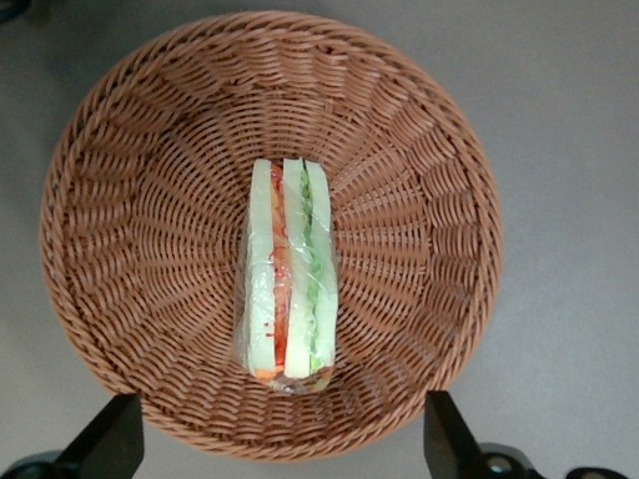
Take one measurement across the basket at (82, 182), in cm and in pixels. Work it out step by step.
Real span ≈ 28.8 cm
Opposite edges: (86, 98), (457, 373)
Span in the image = √((457 − 86)² + (373 − 98)²) = 462 px
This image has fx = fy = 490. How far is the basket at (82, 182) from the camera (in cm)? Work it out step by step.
Depth = focal length × real span ÷ span in the image = 490 × 28.8 ÷ 462 = 30.5 cm
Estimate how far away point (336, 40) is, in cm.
28.3
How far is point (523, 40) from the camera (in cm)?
33.1
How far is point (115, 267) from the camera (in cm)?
34.1
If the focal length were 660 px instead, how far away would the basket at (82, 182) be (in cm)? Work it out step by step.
Depth = focal length × real span ÷ span in the image = 660 × 28.8 ÷ 462 = 41.1 cm
